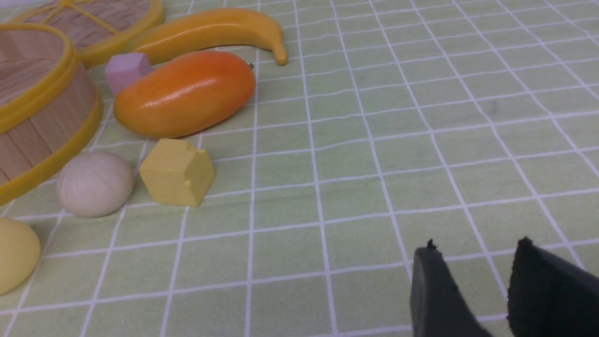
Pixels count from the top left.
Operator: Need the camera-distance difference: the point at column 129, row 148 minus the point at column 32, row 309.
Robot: ~105mm.
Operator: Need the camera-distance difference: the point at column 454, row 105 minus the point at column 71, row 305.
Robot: ~100mm.
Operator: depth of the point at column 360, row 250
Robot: ~260mm.
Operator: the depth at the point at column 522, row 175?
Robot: ~291mm.
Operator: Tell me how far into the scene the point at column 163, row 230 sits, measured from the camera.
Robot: ~289mm.
